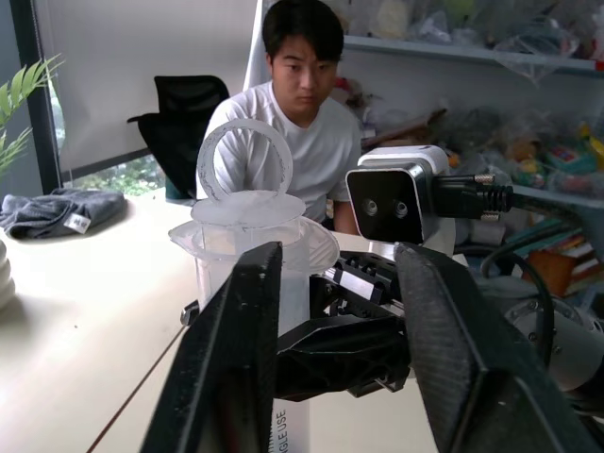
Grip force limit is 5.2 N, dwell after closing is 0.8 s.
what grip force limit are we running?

5.2 N

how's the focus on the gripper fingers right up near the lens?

They're a bit soft and blurry, being so close to the camera.

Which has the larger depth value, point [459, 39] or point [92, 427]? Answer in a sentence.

Measured from the camera, the farther of point [459, 39] and point [92, 427] is point [459, 39].

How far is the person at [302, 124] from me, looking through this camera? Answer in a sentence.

Along the camera's viewing axis, the person at [302, 124] is 98.4 centimeters out.

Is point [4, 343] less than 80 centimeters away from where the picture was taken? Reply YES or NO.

YES

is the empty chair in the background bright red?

No, it's black.

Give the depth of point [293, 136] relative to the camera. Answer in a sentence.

In this image, the depth of point [293, 136] is roughly 98.5 centimeters.

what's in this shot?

A wrist-camera view of black gripper fingers by a clear plastic syringe-like item, with another robot arm and a seated man across a pale table.

